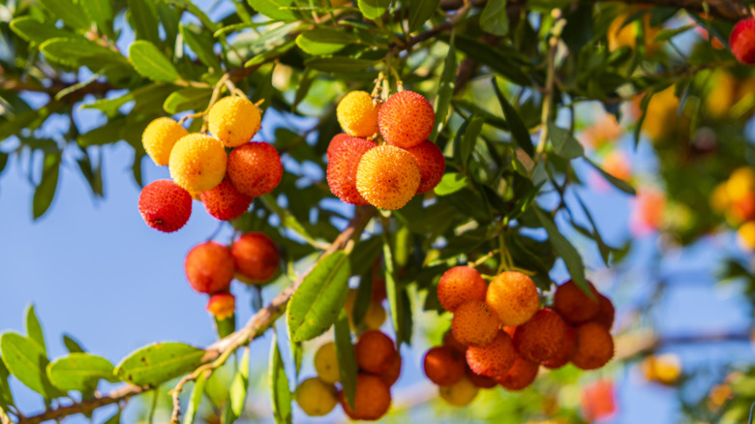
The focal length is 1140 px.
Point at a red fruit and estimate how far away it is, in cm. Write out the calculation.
Location: (347, 169)
Endpoints: (342, 199), (353, 138)
Size in the image = sqrt((353 - 342)**2 + (199 - 138)**2) = 62 px
True size ~ 2.1 cm
Depth = focal length * true size / size in the image = 1140 * 2.1 / 62 = 38.6 cm
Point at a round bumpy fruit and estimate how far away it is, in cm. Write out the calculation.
Location: (387, 177)
Endpoints: (363, 155), (410, 198)
Size in the image = sqrt((410 - 363)**2 + (198 - 155)**2) = 64 px
True size ~ 2.1 cm
Depth = focal length * true size / size in the image = 1140 * 2.1 / 64 = 37.4 cm
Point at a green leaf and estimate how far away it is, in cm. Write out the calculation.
Location: (346, 358)
Endpoints: (341, 311), (352, 408)
Size in the image = sqrt((352 - 341)**2 + (408 - 311)**2) = 98 px
True size ~ 4.0 cm
Depth = focal length * true size / size in the image = 1140 * 4.0 / 98 = 46.5 cm
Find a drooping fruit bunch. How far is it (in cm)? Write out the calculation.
Location: (514, 332)
Endpoints: (425, 355), (613, 318)
Size in the image = sqrt((613 - 425)**2 + (355 - 318)**2) = 192 px
True size ~ 7.2 cm
Depth = focal length * true size / size in the image = 1140 * 7.2 / 192 = 42.8 cm
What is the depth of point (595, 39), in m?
0.501
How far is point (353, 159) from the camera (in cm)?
37.6
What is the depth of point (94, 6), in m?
0.468
